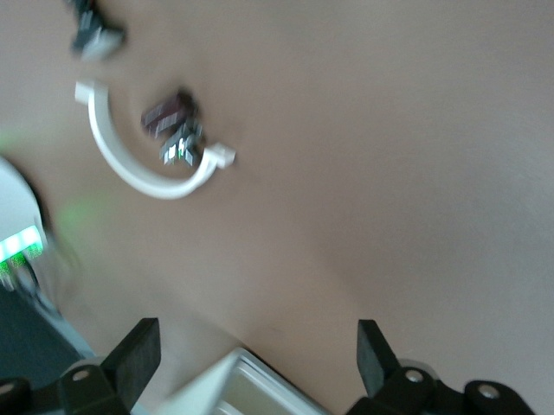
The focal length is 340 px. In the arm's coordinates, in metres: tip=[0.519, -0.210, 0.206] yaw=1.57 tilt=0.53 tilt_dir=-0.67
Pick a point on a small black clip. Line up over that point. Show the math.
Small black clip: at (93, 32)
Going straight down, the gripper lands at: (339, 177)
Offset right in the image ≈ -0.244 m
Offset up in the image ≈ 0.136 m
Image right, in the arm's axes = (cos(yaw), sin(yaw)) = (cos(1.57), sin(1.57)) = (0.001, 1.000)
Image up, in the arm's axes = (-sin(yaw), cos(yaw)) = (-1.000, 0.001)
Move = offset right × image right + offset up × image up = -0.244 × (0.001, 1.000) + 0.136 × (-1.000, 0.001) = (-0.136, -0.244) m
Target = tip + move = (0.519, -0.210) + (-0.136, -0.244) = (0.383, -0.454) m
Length of the move = √((-0.136)² + (-0.244)²) = 0.279 m
Lined up before moving (within 0.02 m)? 0.279 ≥ 0.02, so no
